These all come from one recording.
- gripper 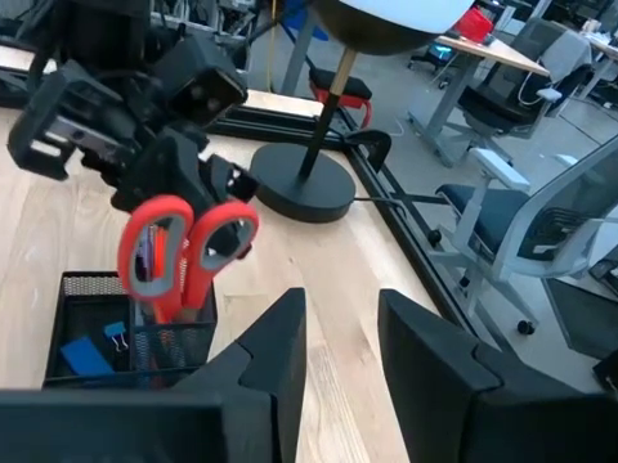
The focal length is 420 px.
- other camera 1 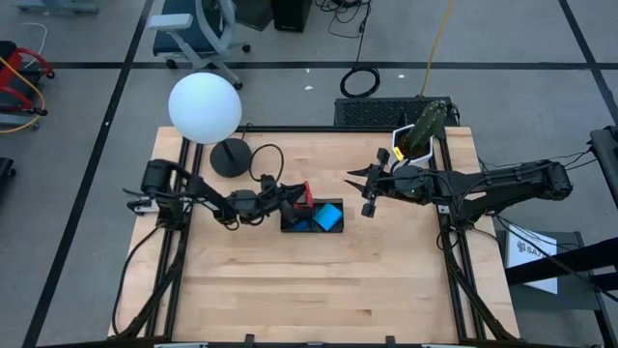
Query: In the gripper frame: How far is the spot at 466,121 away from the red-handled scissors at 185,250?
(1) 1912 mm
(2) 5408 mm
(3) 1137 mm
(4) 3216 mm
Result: (4)
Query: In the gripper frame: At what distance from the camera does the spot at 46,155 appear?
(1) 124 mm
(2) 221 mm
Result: (2)
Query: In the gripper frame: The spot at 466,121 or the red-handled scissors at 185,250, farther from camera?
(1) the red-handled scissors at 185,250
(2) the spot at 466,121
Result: (2)
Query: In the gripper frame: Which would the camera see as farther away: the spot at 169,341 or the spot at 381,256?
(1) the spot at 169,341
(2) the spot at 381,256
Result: (2)
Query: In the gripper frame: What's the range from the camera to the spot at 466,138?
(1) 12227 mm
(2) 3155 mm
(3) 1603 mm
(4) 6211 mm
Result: (2)
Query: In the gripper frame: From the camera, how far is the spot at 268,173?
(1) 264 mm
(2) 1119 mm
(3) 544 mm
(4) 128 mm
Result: (3)
